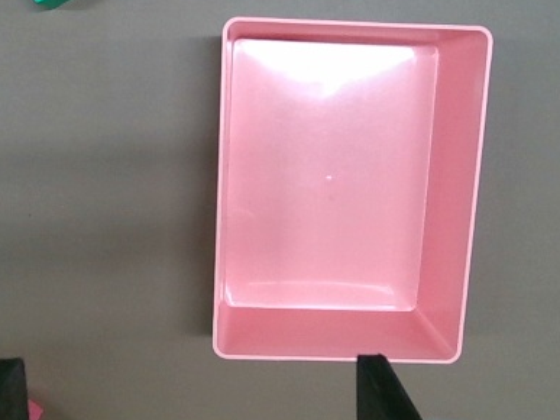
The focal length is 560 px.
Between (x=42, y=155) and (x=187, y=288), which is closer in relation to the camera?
(x=42, y=155)

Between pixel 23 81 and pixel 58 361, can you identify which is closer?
pixel 23 81

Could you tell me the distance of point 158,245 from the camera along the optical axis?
621 millimetres

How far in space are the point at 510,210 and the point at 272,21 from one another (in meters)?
0.351

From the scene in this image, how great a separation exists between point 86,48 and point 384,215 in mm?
370

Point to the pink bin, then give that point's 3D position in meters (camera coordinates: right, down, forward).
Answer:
[342, 187], at (0.067, -0.026, 0.624)

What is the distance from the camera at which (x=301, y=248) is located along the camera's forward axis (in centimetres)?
63.7

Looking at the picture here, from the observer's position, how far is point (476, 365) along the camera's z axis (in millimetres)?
691

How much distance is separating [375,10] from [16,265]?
481mm

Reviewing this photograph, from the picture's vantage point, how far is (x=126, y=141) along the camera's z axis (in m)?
0.590

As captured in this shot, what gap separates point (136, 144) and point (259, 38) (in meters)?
0.173

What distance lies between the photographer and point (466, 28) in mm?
497

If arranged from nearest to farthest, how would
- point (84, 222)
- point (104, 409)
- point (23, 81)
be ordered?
1. point (23, 81)
2. point (84, 222)
3. point (104, 409)

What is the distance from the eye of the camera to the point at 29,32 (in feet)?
1.815

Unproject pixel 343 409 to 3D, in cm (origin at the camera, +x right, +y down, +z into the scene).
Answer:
(7.3, 23.2, 68.9)

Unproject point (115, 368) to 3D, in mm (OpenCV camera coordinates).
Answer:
(-192, 183, 651)

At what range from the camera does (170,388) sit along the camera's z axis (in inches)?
26.11

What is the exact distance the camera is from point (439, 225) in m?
0.607
